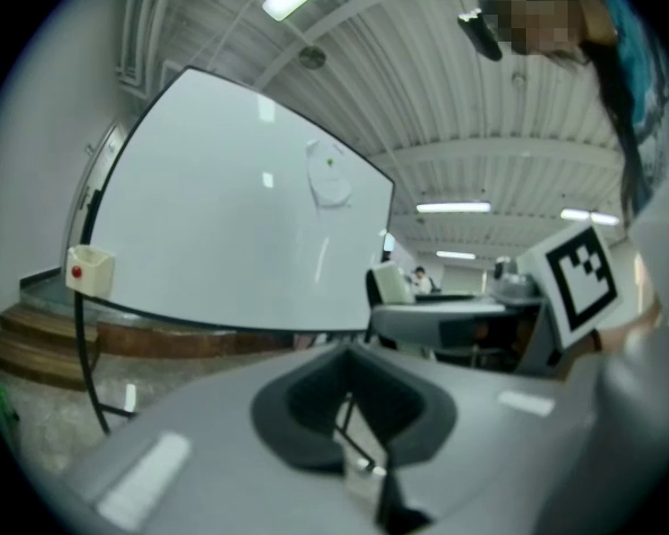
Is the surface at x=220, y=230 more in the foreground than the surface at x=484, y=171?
Yes.
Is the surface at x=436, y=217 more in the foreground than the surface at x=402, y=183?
No.
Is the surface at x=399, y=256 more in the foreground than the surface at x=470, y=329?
No.
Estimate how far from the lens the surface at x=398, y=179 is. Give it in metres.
2.63 m.
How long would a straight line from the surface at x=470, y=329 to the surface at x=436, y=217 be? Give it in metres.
4.05 m.
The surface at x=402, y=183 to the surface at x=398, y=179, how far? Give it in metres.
0.12 m.
